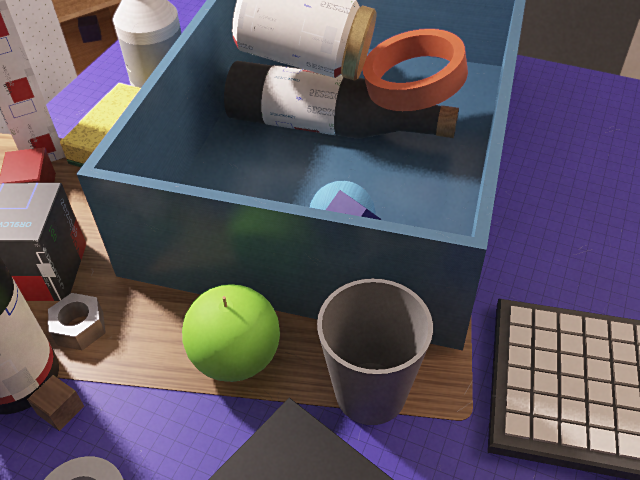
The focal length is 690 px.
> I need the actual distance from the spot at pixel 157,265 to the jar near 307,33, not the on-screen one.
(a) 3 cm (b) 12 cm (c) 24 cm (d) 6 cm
c
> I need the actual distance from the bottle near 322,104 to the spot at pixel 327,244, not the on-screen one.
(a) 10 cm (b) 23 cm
b
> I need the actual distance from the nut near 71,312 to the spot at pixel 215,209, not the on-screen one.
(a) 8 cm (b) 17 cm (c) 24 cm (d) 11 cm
b
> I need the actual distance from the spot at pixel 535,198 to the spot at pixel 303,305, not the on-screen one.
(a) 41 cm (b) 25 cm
b
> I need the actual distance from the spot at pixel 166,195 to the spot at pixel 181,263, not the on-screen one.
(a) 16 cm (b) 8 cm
b
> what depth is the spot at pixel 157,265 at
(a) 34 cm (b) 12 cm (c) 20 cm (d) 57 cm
d
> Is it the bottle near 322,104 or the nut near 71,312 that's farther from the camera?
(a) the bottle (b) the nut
a
